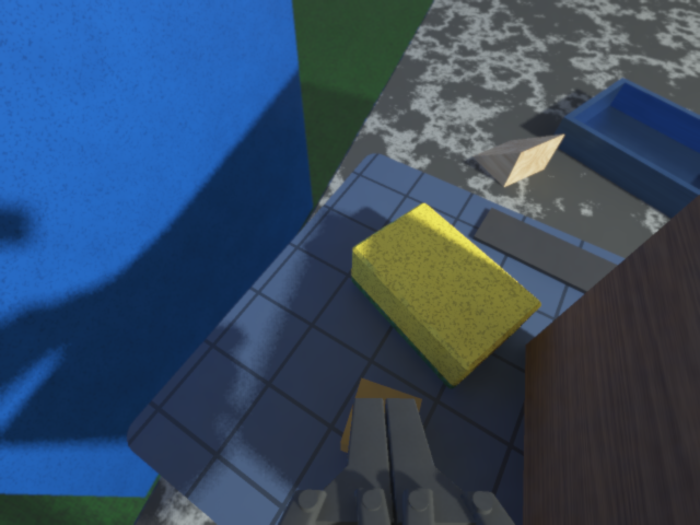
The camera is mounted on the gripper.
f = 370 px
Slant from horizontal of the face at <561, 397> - 90 deg
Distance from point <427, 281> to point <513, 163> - 13.5 cm
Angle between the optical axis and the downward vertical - 33 deg
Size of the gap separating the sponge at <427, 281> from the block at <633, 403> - 0.9 cm
